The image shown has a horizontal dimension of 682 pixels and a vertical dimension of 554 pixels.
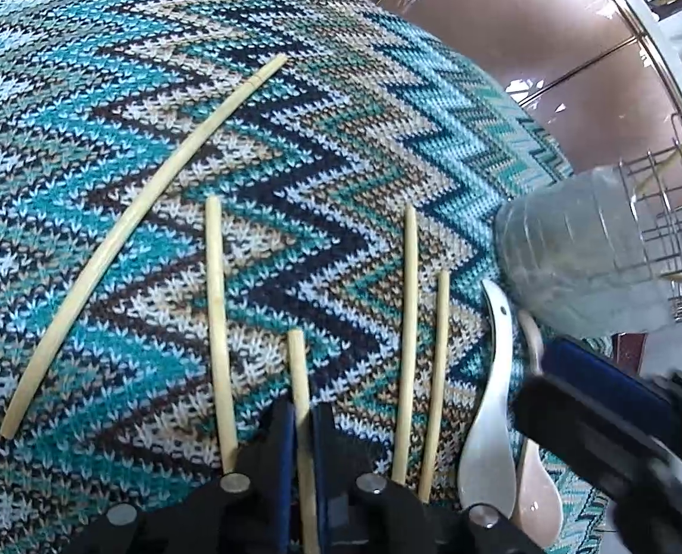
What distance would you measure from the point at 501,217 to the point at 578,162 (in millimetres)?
854

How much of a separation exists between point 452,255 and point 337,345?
89 millimetres

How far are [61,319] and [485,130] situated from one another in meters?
0.292

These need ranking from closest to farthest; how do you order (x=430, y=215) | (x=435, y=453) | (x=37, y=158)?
1. (x=37, y=158)
2. (x=435, y=453)
3. (x=430, y=215)

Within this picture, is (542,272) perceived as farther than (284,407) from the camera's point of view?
Yes

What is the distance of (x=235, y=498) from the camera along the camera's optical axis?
0.225ft

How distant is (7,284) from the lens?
78mm

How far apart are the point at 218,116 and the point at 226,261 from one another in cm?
6.1

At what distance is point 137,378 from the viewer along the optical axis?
9.5 centimetres

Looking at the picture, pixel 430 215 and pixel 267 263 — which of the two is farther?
pixel 430 215

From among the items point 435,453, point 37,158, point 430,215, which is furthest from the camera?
point 430,215

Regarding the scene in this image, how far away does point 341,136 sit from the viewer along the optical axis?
167 millimetres

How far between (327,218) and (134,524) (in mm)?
126

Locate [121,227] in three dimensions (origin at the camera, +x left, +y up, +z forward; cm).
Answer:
(6.8, 1.7, 10.0)

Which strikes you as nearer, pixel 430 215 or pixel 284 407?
pixel 284 407

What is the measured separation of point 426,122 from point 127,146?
0.172 m

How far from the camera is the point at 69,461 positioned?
0.247 feet

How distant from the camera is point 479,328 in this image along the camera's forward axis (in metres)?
0.185

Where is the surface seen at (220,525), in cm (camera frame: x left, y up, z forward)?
(2.4, -5.0, 5.9)

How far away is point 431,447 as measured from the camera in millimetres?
143

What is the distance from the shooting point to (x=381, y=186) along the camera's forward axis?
171 millimetres

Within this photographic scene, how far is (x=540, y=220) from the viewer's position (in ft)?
0.613

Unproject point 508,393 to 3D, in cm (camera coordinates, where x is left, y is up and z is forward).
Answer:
(-9.8, -6.4, 18.7)
